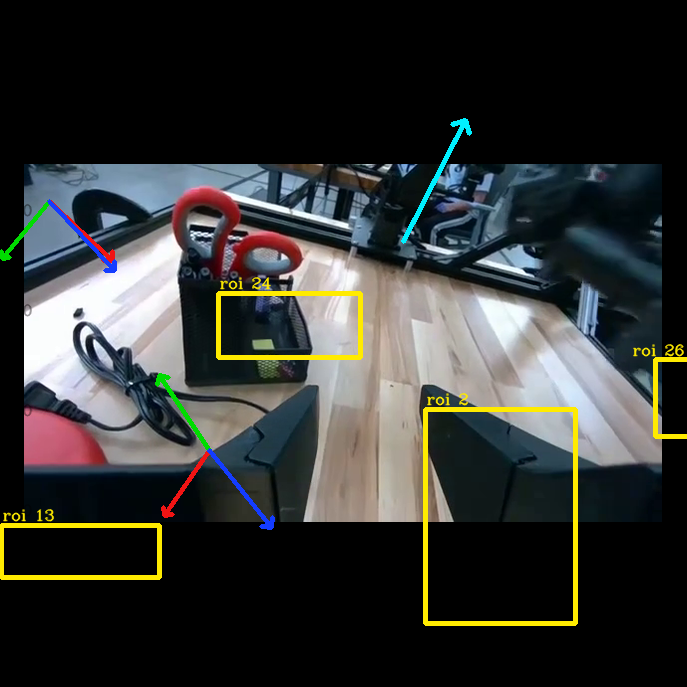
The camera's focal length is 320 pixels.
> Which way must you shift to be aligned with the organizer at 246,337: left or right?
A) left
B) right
A) left
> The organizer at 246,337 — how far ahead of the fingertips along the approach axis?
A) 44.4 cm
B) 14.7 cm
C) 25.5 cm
B) 14.7 cm
